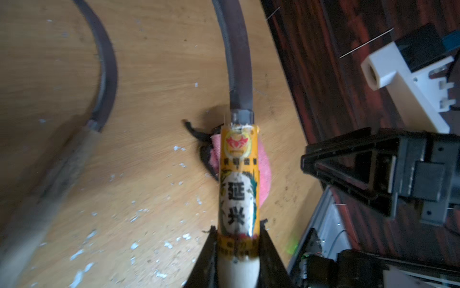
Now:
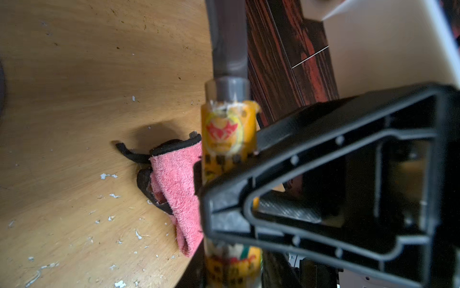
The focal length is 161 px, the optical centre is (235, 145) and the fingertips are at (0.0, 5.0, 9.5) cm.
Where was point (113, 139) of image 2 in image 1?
[183, 118]
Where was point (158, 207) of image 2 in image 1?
[213, 181]
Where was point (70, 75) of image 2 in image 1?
[154, 64]
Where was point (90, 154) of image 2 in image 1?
[167, 129]
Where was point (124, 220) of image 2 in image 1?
[189, 186]
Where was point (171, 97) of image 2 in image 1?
[224, 85]
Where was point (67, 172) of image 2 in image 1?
[153, 141]
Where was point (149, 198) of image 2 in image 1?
[209, 171]
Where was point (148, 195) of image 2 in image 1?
[209, 168]
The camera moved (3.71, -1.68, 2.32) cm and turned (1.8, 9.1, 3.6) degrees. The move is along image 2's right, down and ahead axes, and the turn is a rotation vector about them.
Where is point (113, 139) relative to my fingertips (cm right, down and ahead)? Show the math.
Match in image 1: (183, 118)
Lens distortion: small
With the camera's turn undone = (183, 118) rotated by (-1.8, -9.1, -3.6) degrees = (152, 126)
Disparity in x = 152 − 113 = 39 px
Pixels from centre = 152 − 235 = -83 px
Depth = (focal length × move right − pixels from centre × move ahead) / disparity = (161 × 3.71 − (-83) × 2.32) / 39 = (597.31 − (-192.56)) / 39 = 789.87 / 39 = 20.3 cm
Right of the camera = (x − centre x) × depth / focal length = (113 − 235) × 20.3 / 161 = -15.4 cm
Down from the camera = (y − centre y) × depth / focal length = (139 − 145) × 20.3 / 161 = -0.8 cm
From the fingertips = (right, down, depth) − fingertips = (-15.4, -0.8, 20.3) − (0.0, 5.0, 9.5) = (-15.4, -5.8, 10.8) cm
If I closed now, would that point be between the fingertips? no
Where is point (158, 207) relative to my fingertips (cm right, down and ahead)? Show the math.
Match in image 1: (213, 181)
Lens distortion: small
With the camera's turn undone = (213, 181) rotated by (-1.8, -9.1, -3.6) degrees = (188, 190)
Disparity in x = 188 − 158 = 30 px
Pixels from centre = 188 − 235 = -47 px
Depth = (focal length × move right − pixels from centre × move ahead) / disparity = (161 × 3.71 − (-47) × 2.32) / 30 = (597.31 − (-109.04)) / 30 = 706.35 / 30 = 23.5 cm
Right of the camera ≈ -11.3 cm
Down from the camera ≈ 8.5 cm
From the fingertips = (right, down, depth) − fingertips = (-11.3, 8.5, 23.5) − (0.0, 5.0, 9.5) = (-11.3, 3.5, 14.0) cm
If I closed now, would that point be between the fingertips? no
